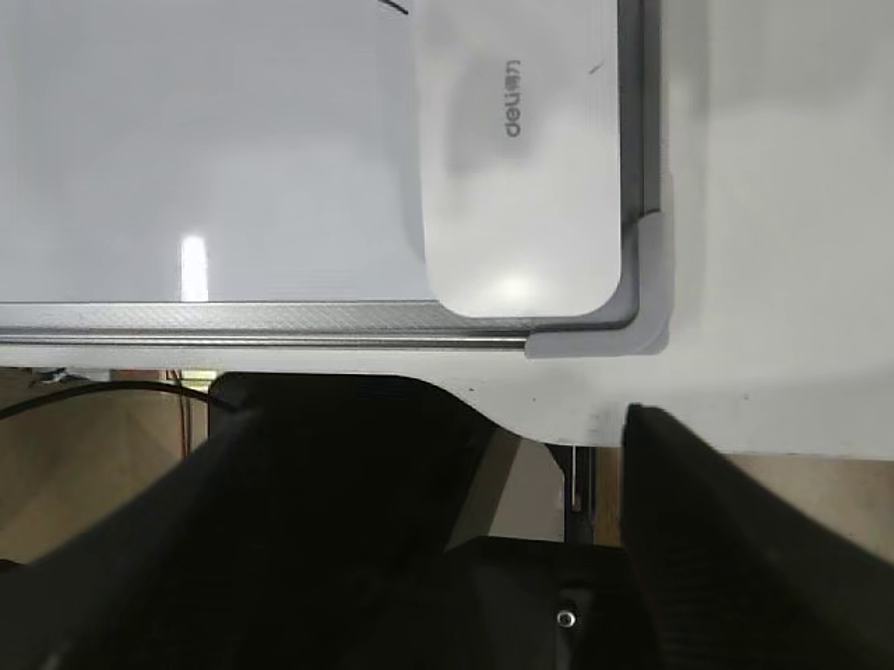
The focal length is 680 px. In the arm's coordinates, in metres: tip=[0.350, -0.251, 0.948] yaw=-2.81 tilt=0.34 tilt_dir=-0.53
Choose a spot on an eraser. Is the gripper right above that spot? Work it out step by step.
Eraser: pixel (530, 155)
Spot straight below the gripper: (516, 320)
Error right in the image ≈ 0.006 m
Error up in the image ≈ 0.056 m
Image right, in the arm's axes = (cos(yaw), sin(yaw)) = (cos(-2.81), sin(-2.81)) = (-0.946, -0.326)
Image up, in the arm's axes = (-sin(yaw), cos(yaw)) = (0.326, -0.946)
Move = error right × image right + error up × image up = 0.006 × (-0.946, -0.326) + 0.056 × (0.326, -0.946) = (0.013, -0.055) m
New position = tip + move = (0.350, -0.251) + (0.013, -0.055) = (0.363, -0.306) m
Distance to move = √(0.013² + (-0.055)²) = 0.057 m
Lined up (within 0.02 m)? 0.057 ≥ 0.02, so no
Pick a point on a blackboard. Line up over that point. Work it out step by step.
Blackboard: pixel (210, 168)
Spot straight below the gripper: (516, 320)
Error right in the image ≈ -0.120 m
Error up in the image ≈ 0.053 m
Image right, in the arm's axes = (cos(yaw), sin(yaw)) = (cos(-2.81), sin(-2.81)) = (-0.946, -0.326)
Image up, in the arm's axes = (-sin(yaw), cos(yaw)) = (0.326, -0.946)
Move = error right × image right + error up × image up = -0.120 × (-0.946, -0.326) + 0.053 × (0.326, -0.946) = (0.131, -0.011) m
New position = tip + move = (0.350, -0.251) + (0.131, -0.011) = (0.481, -0.262) m
Distance to move = √(0.131² + (-0.011)²) = 0.131 m
Lined up to begin with (within 0.02 m)? 0.131 ≥ 0.02, so no
